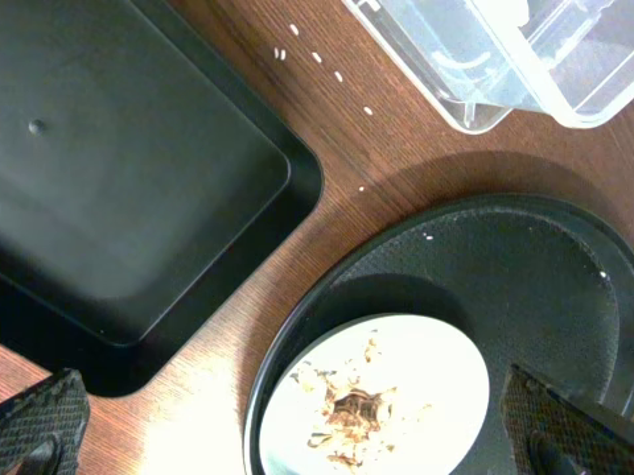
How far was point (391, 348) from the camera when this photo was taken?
32.5cm

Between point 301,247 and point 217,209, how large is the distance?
63mm

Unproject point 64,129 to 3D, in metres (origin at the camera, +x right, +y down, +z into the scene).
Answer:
(-0.139, -0.059, 0.228)

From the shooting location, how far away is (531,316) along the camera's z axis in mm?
364

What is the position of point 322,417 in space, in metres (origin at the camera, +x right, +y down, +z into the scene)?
(0.004, 0.134, 0.318)

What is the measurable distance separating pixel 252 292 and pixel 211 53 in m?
0.152

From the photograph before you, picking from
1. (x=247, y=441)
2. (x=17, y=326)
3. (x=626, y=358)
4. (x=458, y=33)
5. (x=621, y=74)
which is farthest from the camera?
(x=626, y=358)

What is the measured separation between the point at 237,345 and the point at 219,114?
0.157 meters

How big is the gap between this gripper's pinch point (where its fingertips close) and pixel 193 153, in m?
0.189

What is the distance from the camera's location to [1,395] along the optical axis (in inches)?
10.46

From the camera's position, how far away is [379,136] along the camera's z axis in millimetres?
283

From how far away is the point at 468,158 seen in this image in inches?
12.03

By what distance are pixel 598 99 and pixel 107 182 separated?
0.843 ft

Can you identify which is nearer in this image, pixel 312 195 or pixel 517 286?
pixel 312 195

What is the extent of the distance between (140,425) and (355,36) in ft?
0.982

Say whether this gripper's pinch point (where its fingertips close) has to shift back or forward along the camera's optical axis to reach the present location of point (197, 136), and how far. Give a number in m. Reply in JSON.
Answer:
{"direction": "forward", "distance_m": 0.154}

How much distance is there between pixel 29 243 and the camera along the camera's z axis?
241 mm

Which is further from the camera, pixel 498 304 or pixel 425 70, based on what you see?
pixel 498 304

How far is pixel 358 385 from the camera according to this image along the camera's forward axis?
0.319m

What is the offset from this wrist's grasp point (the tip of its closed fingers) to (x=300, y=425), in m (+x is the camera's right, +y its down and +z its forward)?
(-0.007, 0.107, 0.225)

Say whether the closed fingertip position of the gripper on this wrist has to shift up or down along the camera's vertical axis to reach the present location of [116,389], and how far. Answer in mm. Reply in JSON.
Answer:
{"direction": "down", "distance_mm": 55}

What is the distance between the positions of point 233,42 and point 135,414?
0.256 metres

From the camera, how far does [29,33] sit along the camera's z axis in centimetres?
21.1

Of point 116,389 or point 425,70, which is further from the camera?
point 425,70

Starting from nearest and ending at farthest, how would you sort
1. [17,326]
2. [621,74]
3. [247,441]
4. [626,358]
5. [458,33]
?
1. [621,74]
2. [17,326]
3. [458,33]
4. [247,441]
5. [626,358]

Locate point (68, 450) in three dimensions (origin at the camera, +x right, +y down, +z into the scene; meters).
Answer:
(-0.051, 0.044, 0.085)

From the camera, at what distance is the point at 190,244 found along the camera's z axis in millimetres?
267
